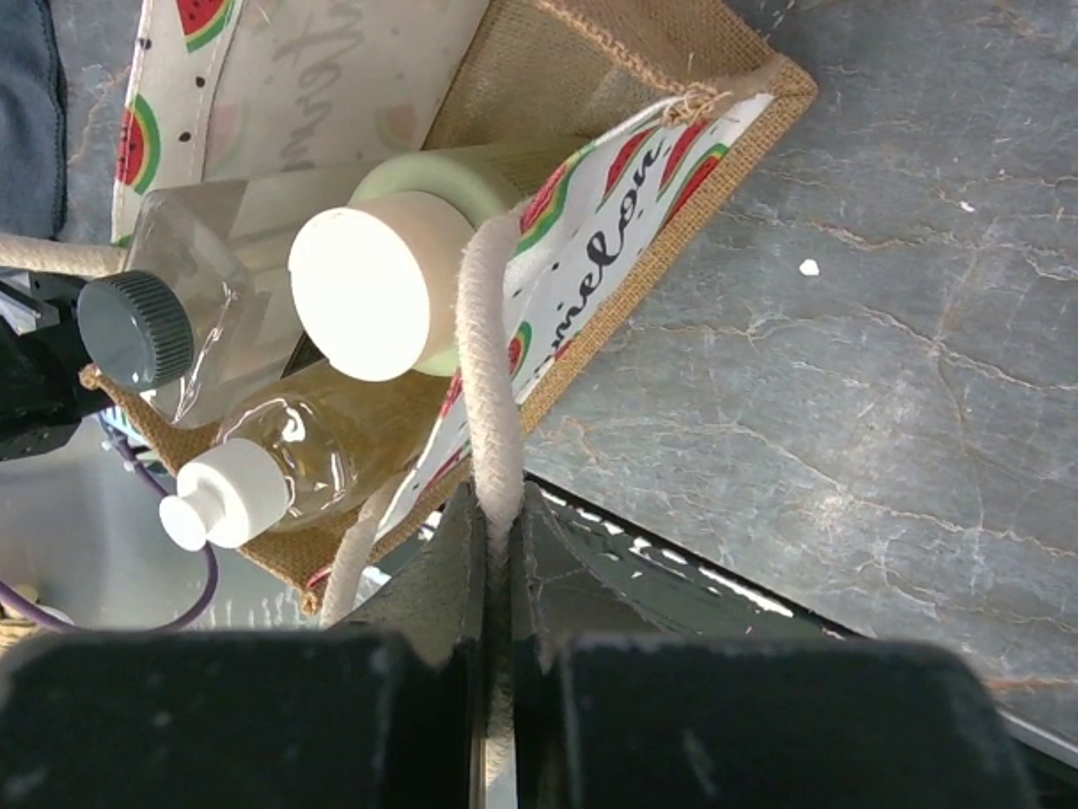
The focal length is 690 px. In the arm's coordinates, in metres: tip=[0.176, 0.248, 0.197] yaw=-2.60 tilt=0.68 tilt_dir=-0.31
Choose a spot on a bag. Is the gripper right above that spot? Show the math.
Bag: pixel (678, 93)
Going straight down, the gripper lands at: (705, 320)
Error right in the picture ≈ 0.023 m, ignoring height (the point only appears left of the landing spot because of the viewpoint)
Error up in the picture ≈ 0.082 m
Picture right, in the arm's axes = (cos(yaw), sin(yaw)) = (cos(-2.60), sin(-2.60)) = (-0.857, -0.516)
Picture up, in the arm's axes = (-sin(yaw), cos(yaw)) = (0.516, -0.857)
Move = error right × picture right + error up × picture up = 0.023 × (-0.857, -0.516) + 0.082 × (0.516, -0.857) = (0.023, -0.082) m
New position = tip + move = (0.176, 0.248) + (0.023, -0.082) = (0.199, 0.166) m
Distance to move = √(0.023² + (-0.082)²) = 0.085 m
Lined up (within 0.02 m)? 0.085 ≥ 0.02, so no
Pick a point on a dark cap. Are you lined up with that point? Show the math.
Dark cap: pixel (133, 323)
Going straight down, the gripper lands at: (705, 320)
Error right in the picture ≈ -0.120 m
Error up in the picture ≈ 0.026 m
Picture right, in the arm's axes = (cos(yaw), sin(yaw)) = (cos(-2.60), sin(-2.60)) = (-0.857, -0.516)
Picture up, in the arm's axes = (-sin(yaw), cos(yaw)) = (0.516, -0.857)
Move = error right × picture right + error up × picture up = -0.120 × (-0.857, -0.516) + 0.026 × (0.516, -0.857) = (0.116, 0.040) m
New position = tip + move = (0.176, 0.248) + (0.116, 0.040) = (0.292, 0.288) m
Distance to move = √(0.116² + 0.040²) = 0.123 m
Lined up (within 0.02 m)? 0.123 ≥ 0.02, so no
